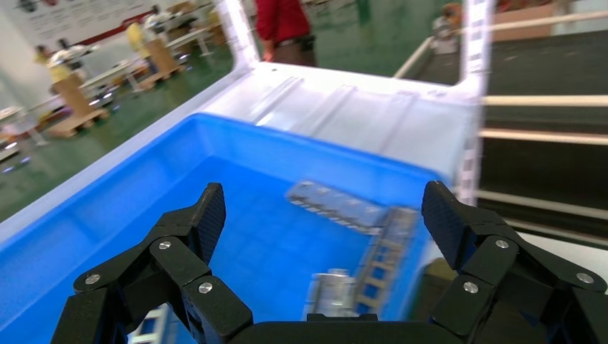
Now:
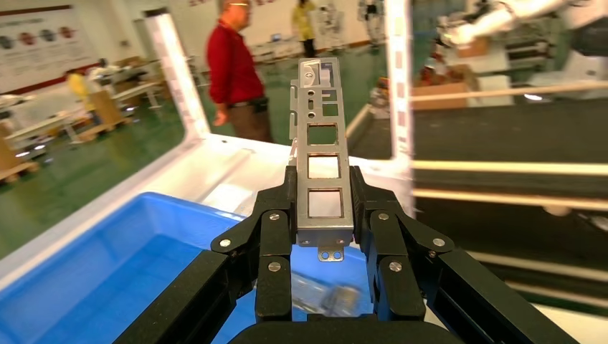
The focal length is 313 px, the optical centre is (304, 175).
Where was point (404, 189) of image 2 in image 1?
[472, 117]
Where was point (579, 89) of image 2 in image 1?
out of view
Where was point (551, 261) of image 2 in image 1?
out of view
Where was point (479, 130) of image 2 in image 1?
[566, 61]
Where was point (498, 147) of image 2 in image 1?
[591, 78]
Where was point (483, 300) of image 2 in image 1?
on the gripper
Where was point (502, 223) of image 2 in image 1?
[581, 171]
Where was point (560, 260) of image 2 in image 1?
out of view
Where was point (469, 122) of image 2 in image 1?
[555, 52]
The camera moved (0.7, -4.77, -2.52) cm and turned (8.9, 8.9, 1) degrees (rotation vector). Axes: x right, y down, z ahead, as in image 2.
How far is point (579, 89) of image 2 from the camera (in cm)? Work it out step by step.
Same point in image 1: out of view, so can't triangulate
Depth ≈ 140.6 cm
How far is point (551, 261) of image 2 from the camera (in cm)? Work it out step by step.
Same point in image 1: out of view, so can't triangulate
Depth ≈ 115.5 cm
